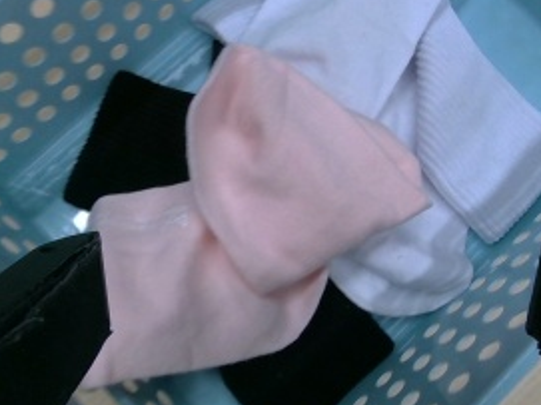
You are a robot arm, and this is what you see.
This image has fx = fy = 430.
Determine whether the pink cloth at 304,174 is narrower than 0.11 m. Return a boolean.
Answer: True
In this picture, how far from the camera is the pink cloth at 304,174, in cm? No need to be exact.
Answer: About 17 cm.
